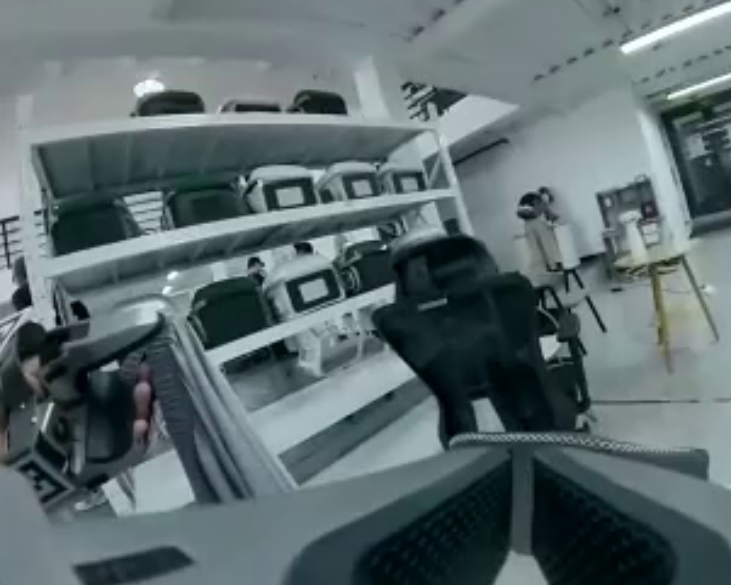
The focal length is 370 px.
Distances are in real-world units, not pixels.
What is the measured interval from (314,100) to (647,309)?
3.209m

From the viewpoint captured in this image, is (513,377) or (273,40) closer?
(513,377)

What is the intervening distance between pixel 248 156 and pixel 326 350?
48.83 inches

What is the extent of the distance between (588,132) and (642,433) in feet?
14.299

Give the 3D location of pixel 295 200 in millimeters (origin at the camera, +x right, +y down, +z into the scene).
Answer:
(-332, -412, 1752)

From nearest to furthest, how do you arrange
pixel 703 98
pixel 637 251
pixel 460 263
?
pixel 460 263, pixel 637 251, pixel 703 98

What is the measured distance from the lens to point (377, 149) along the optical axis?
2325mm

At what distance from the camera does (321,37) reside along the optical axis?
2.425 meters

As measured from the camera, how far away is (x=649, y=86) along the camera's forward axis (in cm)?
365.5

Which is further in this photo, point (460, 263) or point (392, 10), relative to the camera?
point (392, 10)

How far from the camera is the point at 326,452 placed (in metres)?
2.233

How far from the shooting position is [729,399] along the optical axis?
1137 millimetres

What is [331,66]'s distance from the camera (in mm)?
2652

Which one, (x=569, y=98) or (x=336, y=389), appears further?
(x=569, y=98)

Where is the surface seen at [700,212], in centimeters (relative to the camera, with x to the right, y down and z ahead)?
(457.8, -114.7, 360.6)

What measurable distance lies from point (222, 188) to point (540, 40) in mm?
3341

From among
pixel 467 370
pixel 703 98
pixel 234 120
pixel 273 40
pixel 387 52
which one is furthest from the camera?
pixel 703 98

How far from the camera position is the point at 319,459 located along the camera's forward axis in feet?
7.178

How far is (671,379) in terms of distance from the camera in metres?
1.559

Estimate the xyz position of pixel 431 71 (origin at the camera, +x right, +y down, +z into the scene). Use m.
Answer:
(0.475, -2.058, 3.121)

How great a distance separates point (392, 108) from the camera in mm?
2608

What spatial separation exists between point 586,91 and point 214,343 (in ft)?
16.716

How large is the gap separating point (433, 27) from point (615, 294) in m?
3.426
